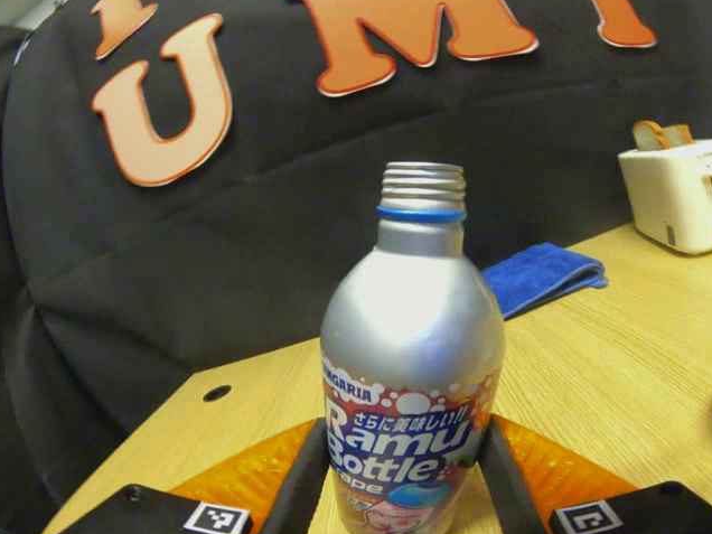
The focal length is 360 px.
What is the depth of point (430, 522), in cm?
11.7
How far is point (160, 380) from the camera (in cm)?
57.6
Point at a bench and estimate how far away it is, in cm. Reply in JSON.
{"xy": [670, 312], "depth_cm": 28.0}
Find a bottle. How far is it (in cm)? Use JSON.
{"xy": [410, 368], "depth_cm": 9.0}
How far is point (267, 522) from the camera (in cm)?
6.9
